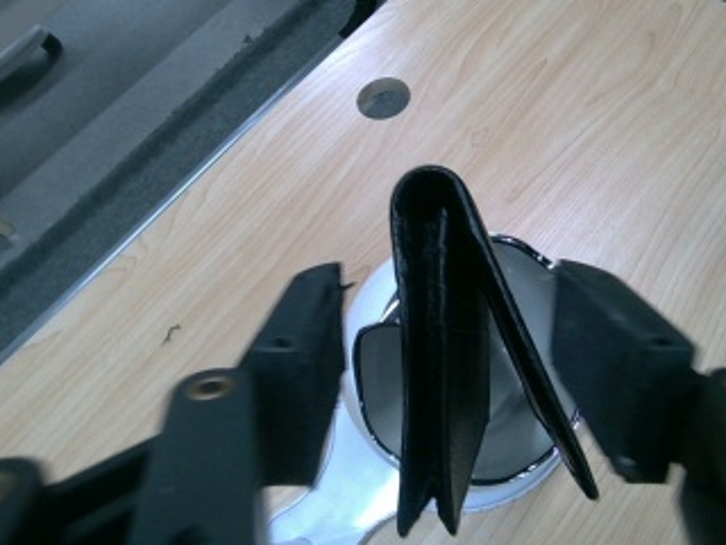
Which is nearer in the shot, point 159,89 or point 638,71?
point 638,71

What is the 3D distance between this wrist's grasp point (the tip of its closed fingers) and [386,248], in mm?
268

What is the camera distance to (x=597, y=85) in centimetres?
39.8

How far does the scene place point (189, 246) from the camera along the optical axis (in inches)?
16.68

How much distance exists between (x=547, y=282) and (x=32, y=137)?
60.57 inches

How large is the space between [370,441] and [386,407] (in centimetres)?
2.0

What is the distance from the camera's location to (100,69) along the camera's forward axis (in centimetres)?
143.4

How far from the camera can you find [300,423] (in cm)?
7.6

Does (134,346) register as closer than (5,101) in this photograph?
Yes

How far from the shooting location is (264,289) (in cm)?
39.0

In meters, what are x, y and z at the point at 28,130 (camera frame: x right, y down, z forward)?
(-0.904, -0.385, 1.398)

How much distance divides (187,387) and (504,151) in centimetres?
36.9

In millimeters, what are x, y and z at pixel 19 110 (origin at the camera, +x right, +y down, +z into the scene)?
(-954, -453, 1439)

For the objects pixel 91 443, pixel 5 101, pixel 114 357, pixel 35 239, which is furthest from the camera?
pixel 5 101

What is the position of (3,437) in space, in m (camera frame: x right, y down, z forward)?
(-0.271, 0.125, 0.392)

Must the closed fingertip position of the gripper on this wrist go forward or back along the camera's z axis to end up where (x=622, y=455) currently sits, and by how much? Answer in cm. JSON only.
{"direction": "back", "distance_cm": 3.9}

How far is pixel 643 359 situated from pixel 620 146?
0.359 meters

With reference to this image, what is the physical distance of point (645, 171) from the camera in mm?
357

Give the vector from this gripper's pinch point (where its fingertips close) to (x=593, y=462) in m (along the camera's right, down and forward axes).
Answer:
(0.122, 0.107, 0.175)

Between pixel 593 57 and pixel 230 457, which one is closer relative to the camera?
pixel 230 457

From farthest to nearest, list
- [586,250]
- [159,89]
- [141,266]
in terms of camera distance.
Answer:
[159,89] > [141,266] > [586,250]

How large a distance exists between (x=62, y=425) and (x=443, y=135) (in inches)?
14.68

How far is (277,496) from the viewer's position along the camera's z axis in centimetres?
31.6

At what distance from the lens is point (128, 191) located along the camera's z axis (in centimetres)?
125.9

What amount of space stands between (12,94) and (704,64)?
5.614 ft

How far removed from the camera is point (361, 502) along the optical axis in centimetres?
30.0

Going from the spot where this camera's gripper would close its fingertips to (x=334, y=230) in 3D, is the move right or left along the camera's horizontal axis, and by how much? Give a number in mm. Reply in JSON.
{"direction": "left", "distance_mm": 40}
